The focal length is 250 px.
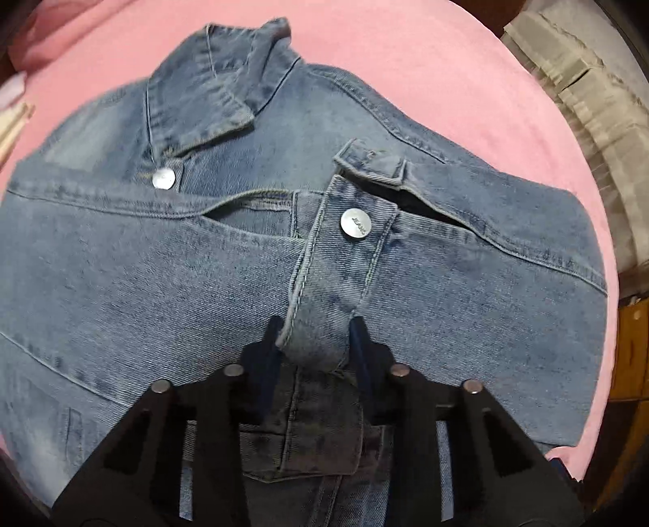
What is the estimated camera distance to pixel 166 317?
0.438ft

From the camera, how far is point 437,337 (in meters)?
0.15

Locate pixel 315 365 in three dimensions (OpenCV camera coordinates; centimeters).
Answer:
(-0.4, 5.7, 12.5)

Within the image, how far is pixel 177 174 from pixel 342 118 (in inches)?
5.42

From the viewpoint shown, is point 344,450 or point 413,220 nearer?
point 344,450

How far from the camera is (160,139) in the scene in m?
0.16

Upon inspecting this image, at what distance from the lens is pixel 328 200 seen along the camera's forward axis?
5.97 inches

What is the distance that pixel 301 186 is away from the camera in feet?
0.53

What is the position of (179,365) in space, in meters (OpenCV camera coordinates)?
(-0.087, 0.065, 0.123)

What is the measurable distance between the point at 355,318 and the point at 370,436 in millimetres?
74

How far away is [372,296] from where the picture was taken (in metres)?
0.15

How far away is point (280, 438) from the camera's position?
11.4 cm

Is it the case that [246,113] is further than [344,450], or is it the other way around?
[246,113]

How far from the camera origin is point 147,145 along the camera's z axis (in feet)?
0.51

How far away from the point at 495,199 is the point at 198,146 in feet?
0.84

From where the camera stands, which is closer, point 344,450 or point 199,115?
point 344,450

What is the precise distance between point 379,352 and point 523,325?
0.501 feet

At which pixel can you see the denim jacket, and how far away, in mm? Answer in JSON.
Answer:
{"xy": [170, 284], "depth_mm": 139}
